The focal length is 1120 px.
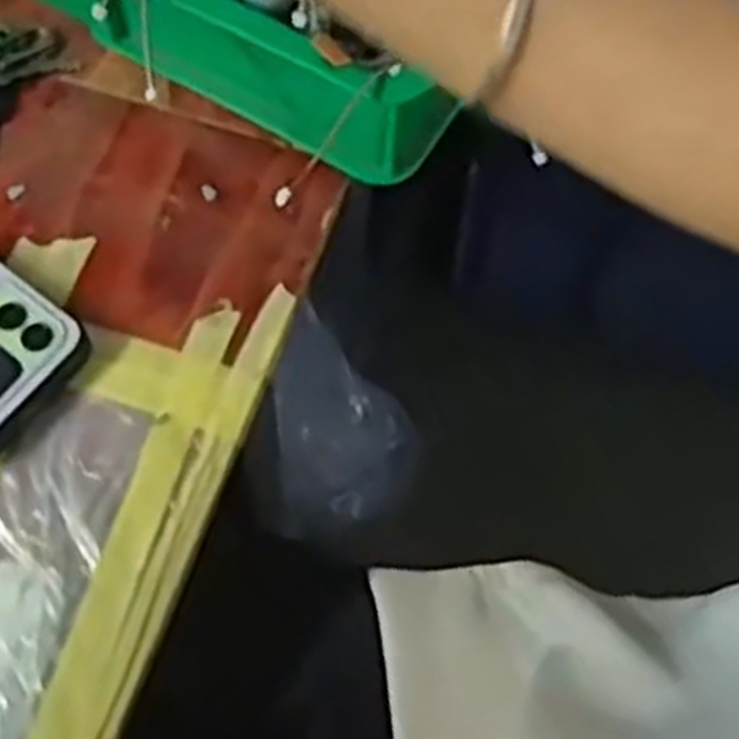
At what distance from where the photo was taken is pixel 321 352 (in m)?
0.89

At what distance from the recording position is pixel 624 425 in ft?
2.65

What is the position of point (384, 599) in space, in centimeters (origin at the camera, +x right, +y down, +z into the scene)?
(0.7, 10.6, 53.8)

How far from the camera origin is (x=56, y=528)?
1.520 ft

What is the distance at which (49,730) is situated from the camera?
0.43m

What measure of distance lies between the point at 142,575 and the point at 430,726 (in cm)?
13.9

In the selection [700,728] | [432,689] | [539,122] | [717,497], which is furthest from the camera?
[717,497]

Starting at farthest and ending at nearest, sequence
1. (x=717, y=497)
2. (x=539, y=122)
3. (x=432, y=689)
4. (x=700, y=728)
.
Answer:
(x=717, y=497)
(x=432, y=689)
(x=700, y=728)
(x=539, y=122)

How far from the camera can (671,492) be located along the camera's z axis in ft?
2.62

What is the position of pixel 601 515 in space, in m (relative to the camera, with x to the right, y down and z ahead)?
(0.164, 0.101, 0.822)

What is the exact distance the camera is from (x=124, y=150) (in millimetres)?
540

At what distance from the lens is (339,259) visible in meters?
0.86

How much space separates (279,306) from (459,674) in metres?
0.18

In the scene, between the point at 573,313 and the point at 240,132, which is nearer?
the point at 240,132

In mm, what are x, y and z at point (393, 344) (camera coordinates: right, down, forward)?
(18, -20, 868)

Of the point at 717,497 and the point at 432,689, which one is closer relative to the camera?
the point at 432,689

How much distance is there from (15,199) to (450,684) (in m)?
0.30

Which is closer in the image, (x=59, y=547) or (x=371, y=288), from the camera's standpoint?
(x=59, y=547)

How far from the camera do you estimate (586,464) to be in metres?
0.82

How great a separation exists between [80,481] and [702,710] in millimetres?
261

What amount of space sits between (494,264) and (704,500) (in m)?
0.21

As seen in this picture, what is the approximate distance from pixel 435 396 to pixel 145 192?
38.3 centimetres

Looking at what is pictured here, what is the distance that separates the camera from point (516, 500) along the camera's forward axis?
33.35 inches
